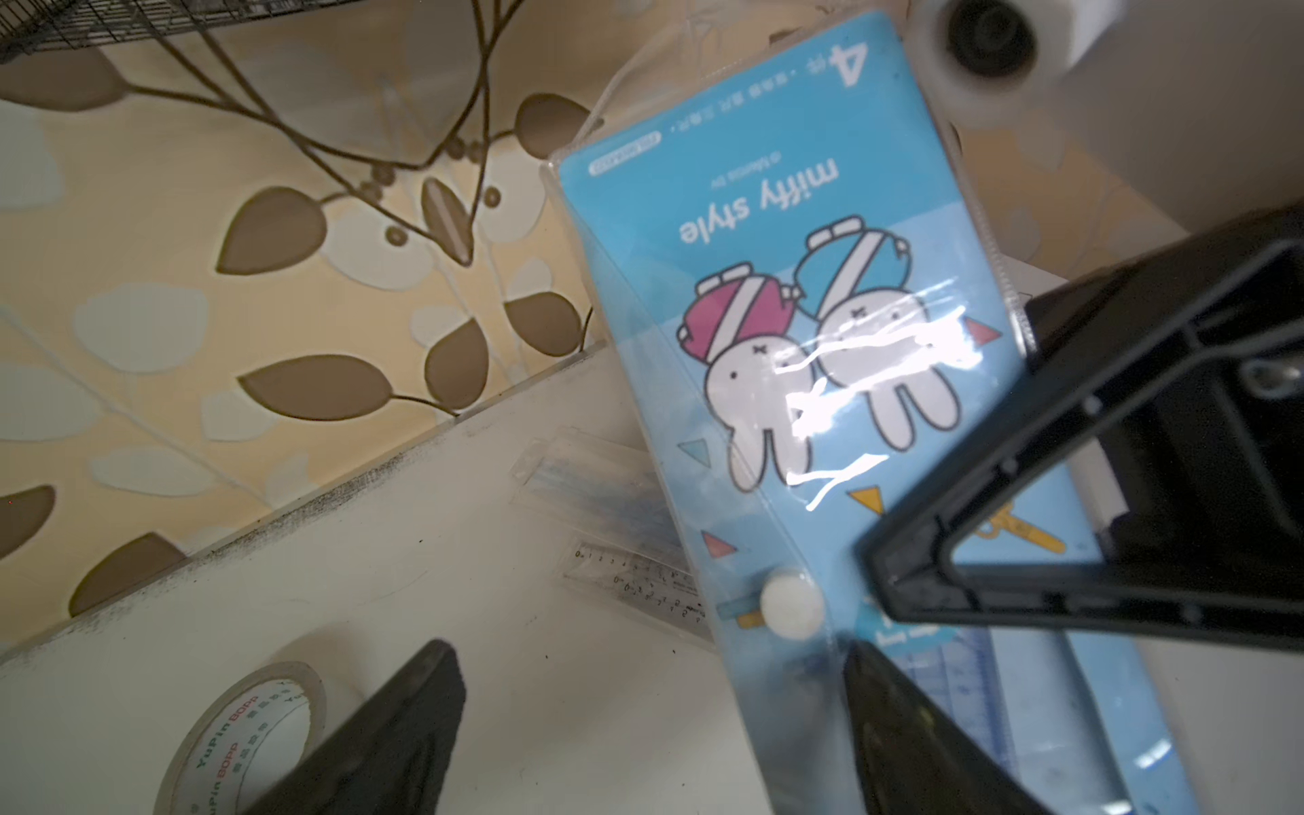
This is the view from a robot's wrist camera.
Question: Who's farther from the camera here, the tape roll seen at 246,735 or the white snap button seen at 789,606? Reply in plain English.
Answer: Between the white snap button seen at 789,606 and the tape roll seen at 246,735, the one that lies farther from the camera is the tape roll.

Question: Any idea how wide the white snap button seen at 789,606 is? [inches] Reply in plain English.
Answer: Edge to edge, the white snap button seen at 789,606 spans 0.5 inches.

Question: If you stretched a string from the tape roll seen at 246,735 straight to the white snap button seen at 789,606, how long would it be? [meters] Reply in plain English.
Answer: The distance of the tape roll seen at 246,735 from the white snap button seen at 789,606 is about 0.400 meters.

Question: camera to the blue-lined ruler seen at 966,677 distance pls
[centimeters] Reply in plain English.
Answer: The distance between the lens and the blue-lined ruler seen at 966,677 is 9.6 centimeters.

